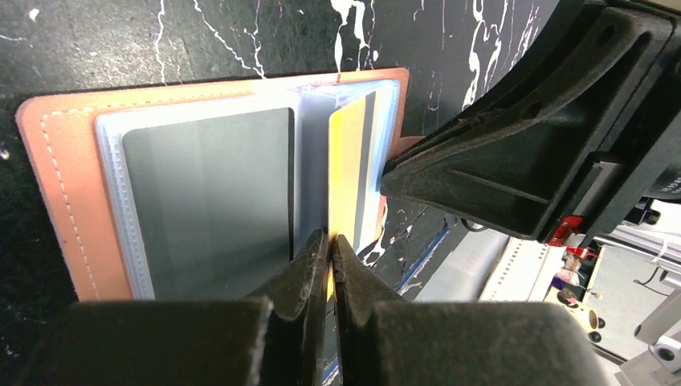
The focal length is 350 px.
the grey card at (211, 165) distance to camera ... 11.2 cm.
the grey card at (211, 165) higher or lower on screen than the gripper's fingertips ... Higher.
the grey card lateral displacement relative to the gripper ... 3.7 cm to the left.
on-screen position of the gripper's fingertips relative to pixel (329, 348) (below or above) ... Above.
